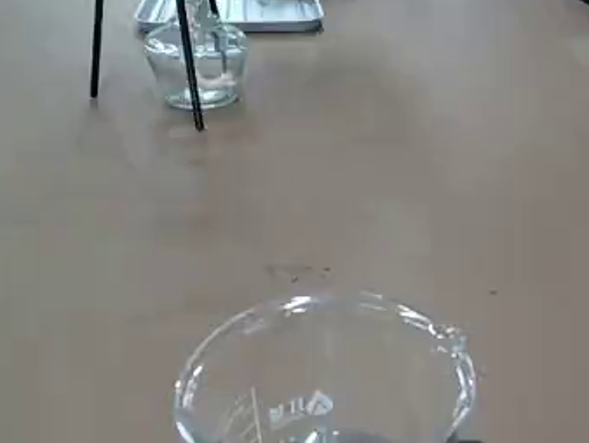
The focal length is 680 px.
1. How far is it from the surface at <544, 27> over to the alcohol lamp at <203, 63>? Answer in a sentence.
The Euclidean distance from the surface at <544, 27> to the alcohol lamp at <203, 63> measures 17.3 inches.
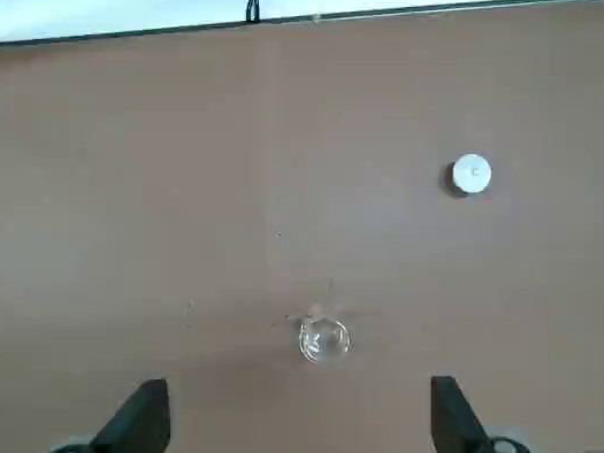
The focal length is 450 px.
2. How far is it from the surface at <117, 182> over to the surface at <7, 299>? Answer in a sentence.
The Euclidean distance from the surface at <117, 182> to the surface at <7, 299> measures 8.6 inches.
